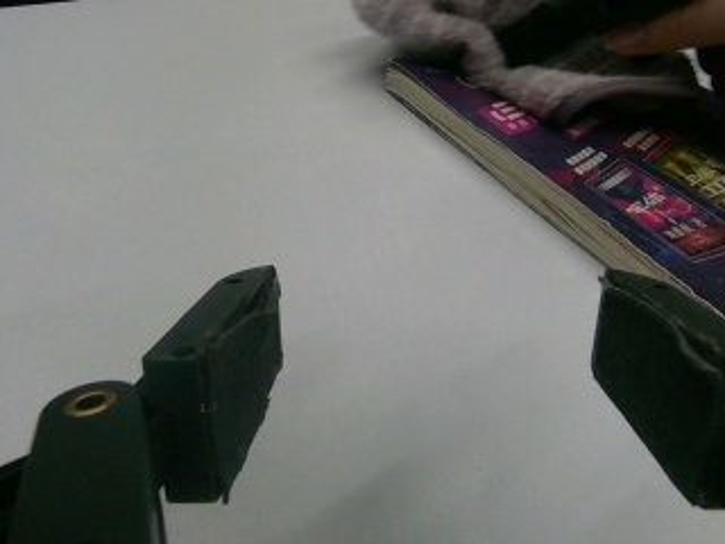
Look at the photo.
Between the spot at <116, 293> and the spot at <275, 223>, the one closer to the camera is the spot at <116, 293>.
From the lens, the spot at <10, 259> is about 18.0 cm away.
Of the spot at <404, 26> and the spot at <109, 332>, the one nearer the lens is the spot at <109, 332>.
In the real scene, the spot at <116, 293> and the spot at <143, 123> are separated by 10.9 cm, point to point.
The depth of the spot at <143, 123> is 24.3 cm.
In camera coordinates, the spot at <263, 175> has a depth of 22.2 cm.
